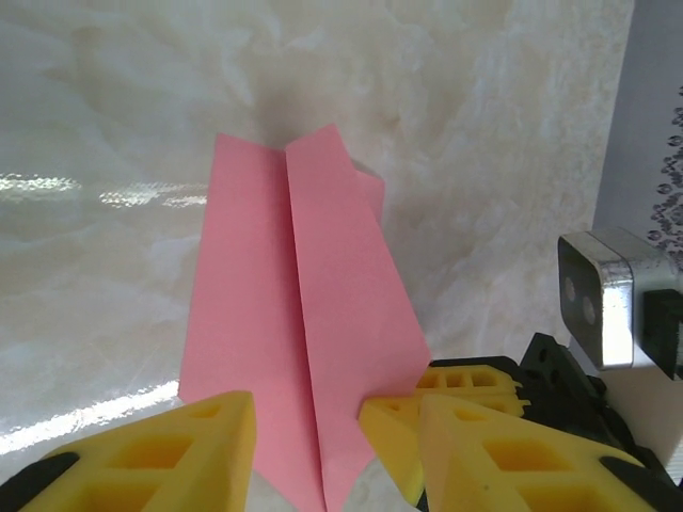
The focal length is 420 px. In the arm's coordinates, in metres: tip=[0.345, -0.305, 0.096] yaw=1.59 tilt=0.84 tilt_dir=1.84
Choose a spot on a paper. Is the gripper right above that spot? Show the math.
Paper: at (250, 330)
Going straight down, the gripper lands at: (171, 314)
Error right in the image ≈ 0.032 m
Error up in the image ≈ -0.016 m
Image right, in the arm's axes = (cos(yaw), sin(yaw)) = (cos(1.59), sin(1.59)) = (-0.019, 1.000)
Image up, in the arm's axes = (-sin(yaw), cos(yaw)) = (-1.000, -0.019)
Move = error right × image right + error up × image up = 0.032 × (-0.019, 1.000) + (-0.016) × (-1.000, -0.019) = (0.015, 0.032) m
New position = tip + move = (0.345, -0.305) + (0.015, 0.032) = (0.360, -0.273) m
Distance to move = √(0.015² + 0.032²) = 0.035 m
Lined up (within 0.02 m)? 0.035 ≥ 0.02, so no
